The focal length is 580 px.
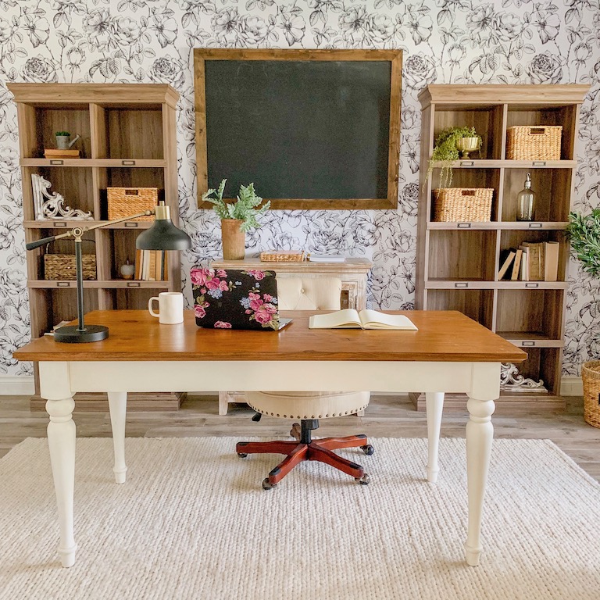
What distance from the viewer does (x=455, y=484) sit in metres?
2.60

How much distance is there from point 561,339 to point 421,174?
4.47ft

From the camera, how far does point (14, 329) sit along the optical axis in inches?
154

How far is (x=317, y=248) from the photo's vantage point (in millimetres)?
3842

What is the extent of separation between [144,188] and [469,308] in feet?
7.45

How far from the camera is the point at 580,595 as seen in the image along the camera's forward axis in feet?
6.09

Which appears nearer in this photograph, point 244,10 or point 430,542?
point 430,542

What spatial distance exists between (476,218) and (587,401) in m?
1.27

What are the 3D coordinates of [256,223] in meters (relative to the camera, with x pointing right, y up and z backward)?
(-0.26, 0.46, -3.50)

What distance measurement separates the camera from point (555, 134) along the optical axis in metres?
3.47

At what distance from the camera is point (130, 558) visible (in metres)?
2.04

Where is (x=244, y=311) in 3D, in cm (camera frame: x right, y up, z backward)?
(-20, -4, -213)

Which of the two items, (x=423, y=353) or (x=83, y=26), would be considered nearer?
(x=423, y=353)

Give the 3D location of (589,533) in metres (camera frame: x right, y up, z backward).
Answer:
(1.12, -0.90, -2.22)

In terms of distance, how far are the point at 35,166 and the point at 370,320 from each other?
2564 millimetres

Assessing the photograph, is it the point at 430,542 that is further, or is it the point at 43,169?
the point at 43,169

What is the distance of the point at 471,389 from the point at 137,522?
1.40m

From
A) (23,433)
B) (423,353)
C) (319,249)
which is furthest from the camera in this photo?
(319,249)

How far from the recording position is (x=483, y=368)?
1.87 meters

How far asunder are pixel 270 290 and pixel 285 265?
1.35 m

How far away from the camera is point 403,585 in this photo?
1899 mm

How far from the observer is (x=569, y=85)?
3334mm

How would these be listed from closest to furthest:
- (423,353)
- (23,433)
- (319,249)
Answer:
(423,353) → (23,433) → (319,249)
